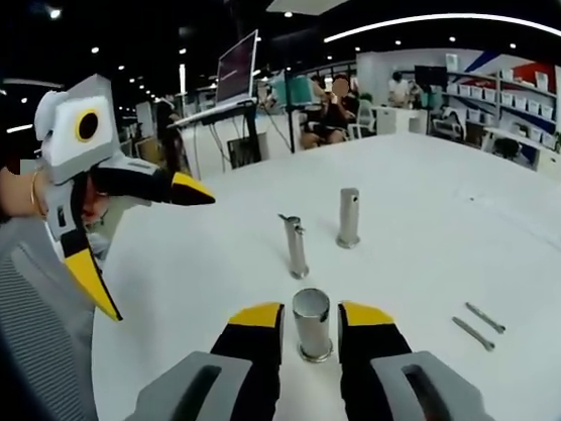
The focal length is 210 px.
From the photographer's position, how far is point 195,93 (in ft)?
13.342

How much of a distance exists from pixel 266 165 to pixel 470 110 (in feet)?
17.474

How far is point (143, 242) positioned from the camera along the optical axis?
0.286 meters

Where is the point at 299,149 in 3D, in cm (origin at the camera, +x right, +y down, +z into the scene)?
(19.5, -65.2, 223.6)

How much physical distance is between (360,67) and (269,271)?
21.721 feet

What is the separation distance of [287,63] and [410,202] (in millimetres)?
1735

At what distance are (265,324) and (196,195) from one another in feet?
0.489

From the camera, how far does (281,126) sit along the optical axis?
78.66 inches

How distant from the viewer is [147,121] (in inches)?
155.55

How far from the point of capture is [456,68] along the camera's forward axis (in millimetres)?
2748

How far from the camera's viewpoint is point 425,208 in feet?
0.881

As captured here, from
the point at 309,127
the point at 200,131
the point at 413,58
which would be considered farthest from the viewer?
the point at 413,58

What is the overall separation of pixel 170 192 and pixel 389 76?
612.2 cm

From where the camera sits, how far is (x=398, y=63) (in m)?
3.922

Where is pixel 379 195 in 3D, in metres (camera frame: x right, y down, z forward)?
(0.162, -0.025, 0.323)

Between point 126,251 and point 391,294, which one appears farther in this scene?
point 126,251

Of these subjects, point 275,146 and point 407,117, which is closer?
point 275,146

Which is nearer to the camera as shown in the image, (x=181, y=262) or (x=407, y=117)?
(x=181, y=262)

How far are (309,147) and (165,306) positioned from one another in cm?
226.9

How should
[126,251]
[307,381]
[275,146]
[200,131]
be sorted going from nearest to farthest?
[307,381]
[126,251]
[200,131]
[275,146]

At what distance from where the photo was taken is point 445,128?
3168 millimetres

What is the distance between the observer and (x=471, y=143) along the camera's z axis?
9.972 feet

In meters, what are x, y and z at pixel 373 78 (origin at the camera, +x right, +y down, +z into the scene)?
(2.493, -3.678, 4.683)
